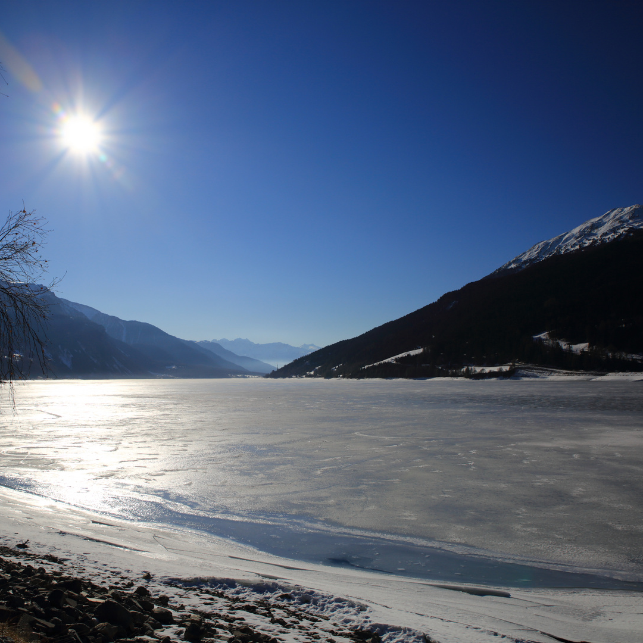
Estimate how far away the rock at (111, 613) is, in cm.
346.1
